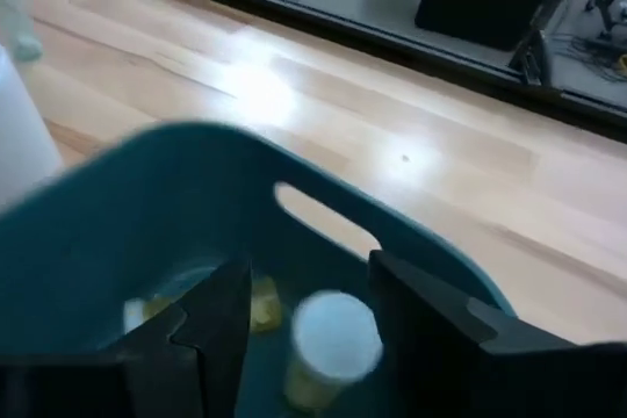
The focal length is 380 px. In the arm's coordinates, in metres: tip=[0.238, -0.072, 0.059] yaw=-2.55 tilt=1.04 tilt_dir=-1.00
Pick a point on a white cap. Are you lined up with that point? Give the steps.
White cap: at (333, 340)
Spot straight below the gripper: (312, 300)
Error right in the picture: about 0.005 m
Error up in the picture: about -0.013 m
Picture right, in the arm's axes = (cos(yaw), sin(yaw)) = (cos(-2.55), sin(-2.55)) = (-0.830, -0.558)
Picture up, in the arm's axes = (-sin(yaw), cos(yaw)) = (0.558, -0.830)
Move = error right * picture right + error up * picture up = 0.005 * (-0.830, -0.558) + (-0.013) * (0.558, -0.830) = (-0.011, 0.008) m
New position = tip + move = (0.238, -0.072) + (-0.011, 0.008) = (0.227, -0.064) m
Length of the move = sqrt((-0.011)^2 + 0.008^2) = 0.014 m
Lined up (within 0.02 m)? 0.014 < 0.02, so yes
